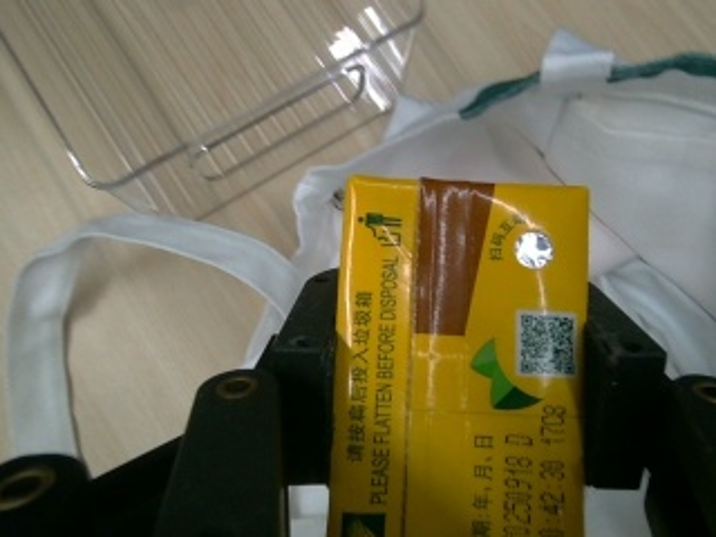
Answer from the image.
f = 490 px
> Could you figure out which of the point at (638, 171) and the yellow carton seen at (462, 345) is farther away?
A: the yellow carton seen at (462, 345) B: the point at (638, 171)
B
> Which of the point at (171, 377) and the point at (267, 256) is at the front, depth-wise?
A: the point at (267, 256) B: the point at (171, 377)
A
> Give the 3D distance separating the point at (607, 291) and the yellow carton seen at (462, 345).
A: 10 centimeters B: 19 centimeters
B
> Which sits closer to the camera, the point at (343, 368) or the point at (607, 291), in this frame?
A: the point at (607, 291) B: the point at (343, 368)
B
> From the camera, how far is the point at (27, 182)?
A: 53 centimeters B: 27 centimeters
B
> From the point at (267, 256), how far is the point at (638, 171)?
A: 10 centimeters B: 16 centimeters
B
